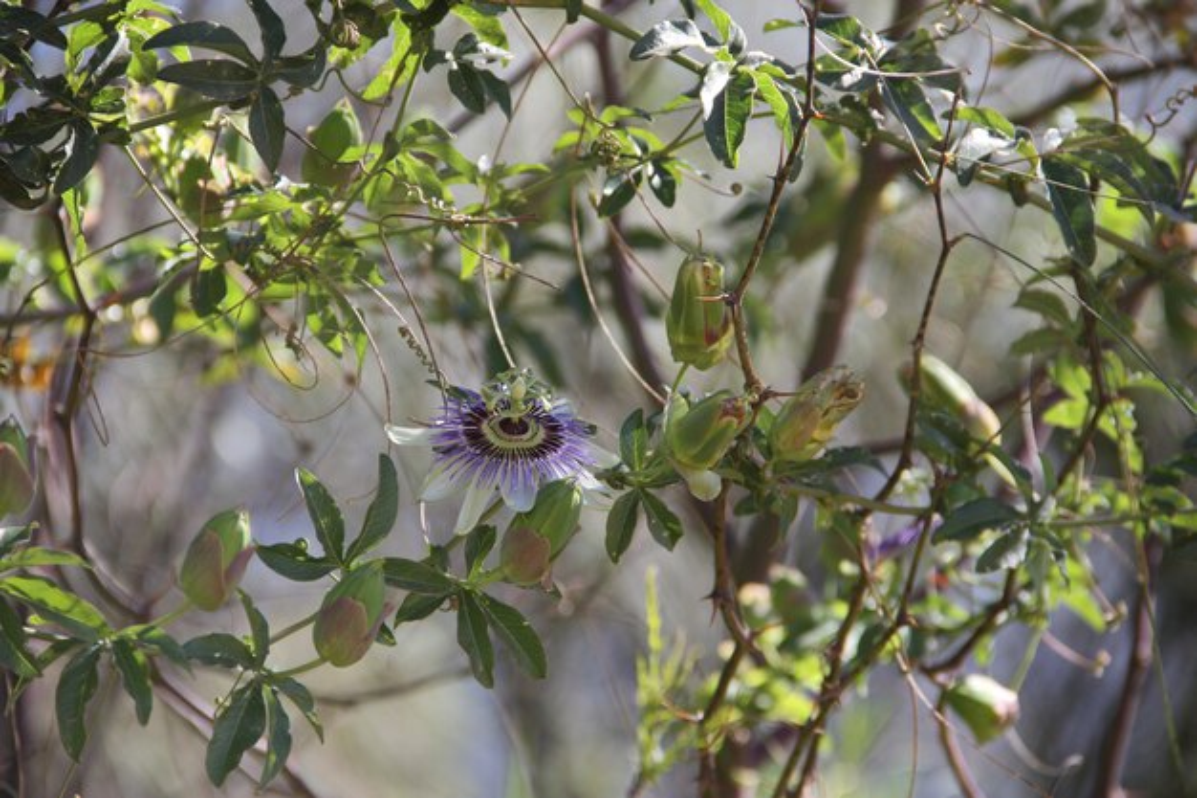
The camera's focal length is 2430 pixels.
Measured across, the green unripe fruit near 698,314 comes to 0.023 m.
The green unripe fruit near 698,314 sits 0.857 m from the camera.
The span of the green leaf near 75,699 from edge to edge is 0.012 m.
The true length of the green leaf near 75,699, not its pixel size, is 0.037 m.
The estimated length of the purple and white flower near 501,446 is 0.072 m.
